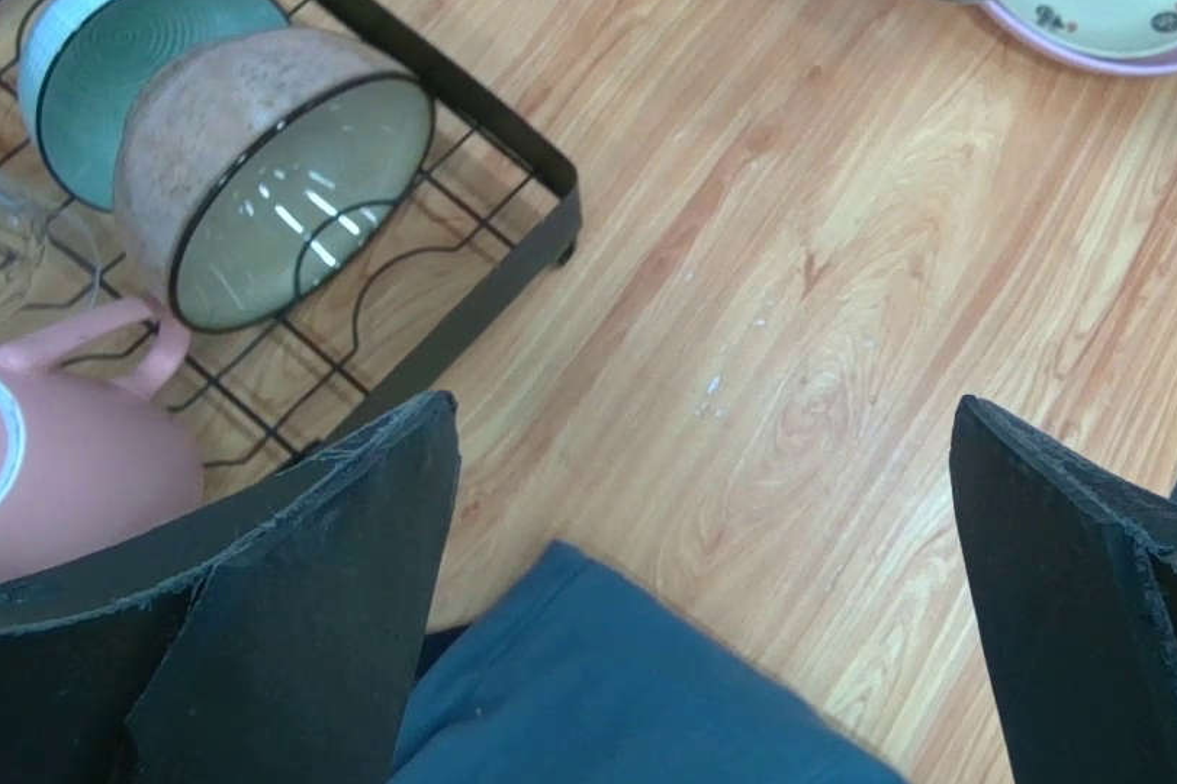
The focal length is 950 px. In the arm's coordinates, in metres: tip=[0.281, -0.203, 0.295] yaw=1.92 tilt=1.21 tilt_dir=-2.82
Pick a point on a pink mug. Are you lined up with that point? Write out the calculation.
Pink mug: at (7, 463)
Going straight down, the gripper lands at: (657, 560)
Gap right in the image ≈ -0.200 m
Gap up in the image ≈ 0.013 m
Image right, in the arm's axes = (cos(yaw), sin(yaw)) = (cos(1.92), sin(1.92)) = (-0.342, 0.940)
Image up, in the arm's axes = (-sin(yaw), cos(yaw)) = (-0.940, -0.342)
Move = gap right · image right + gap up · image up = -0.200 · (-0.342, 0.940) + 0.013 · (-0.940, -0.342) = (0.056, -0.192) m
Goal = tip + move = (0.281, -0.203) + (0.056, -0.192) = (0.337, -0.395) m
Distance to move = √(0.056² + (-0.192)²) = 0.200 m
Lined up (within 0.02 m)? 0.200 ≥ 0.02, so no
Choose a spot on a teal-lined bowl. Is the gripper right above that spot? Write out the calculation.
Teal-lined bowl: at (126, 47)
Going straight down, the gripper lands at: (657, 560)
Gap right in the image ≈ -0.208 m
Gap up in the image ≈ 0.172 m
Image right, in the arm's axes = (cos(yaw), sin(yaw)) = (cos(1.92), sin(1.92)) = (-0.342, 0.940)
Image up, in the arm's axes = (-sin(yaw), cos(yaw)) = (-0.940, -0.342)
Move = gap right · image right + gap up · image up = -0.208 · (-0.342, 0.940) + 0.172 · (-0.940, -0.342) = (-0.091, -0.254) m
Goal = tip + move = (0.281, -0.203) + (-0.091, -0.254) = (0.190, -0.457) m
Distance to move = √((-0.091)² + (-0.254)²) = 0.270 m
Lined up (within 0.02 m)? 0.270 ≥ 0.02, so no
